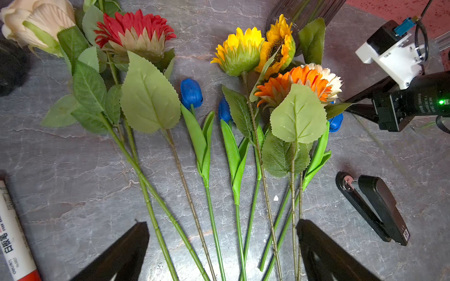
Operator: How far is it, along the gripper's heading, from the fingertips to the stem at pixel <167, 135>?
(A) 1 inch (B) 3 inches (C) 6 inches
Robot: C
Operator: depth from camera for the black stapler at pixel <382, 216>
(A) 11 inches (B) 26 inches (C) 7 inches (D) 17 inches
Robot: A
Operator: My fingers vs the stem at pixel <167, 135>: how far apart, left to right?
(A) 3 inches right (B) 3 inches left
Robot: B
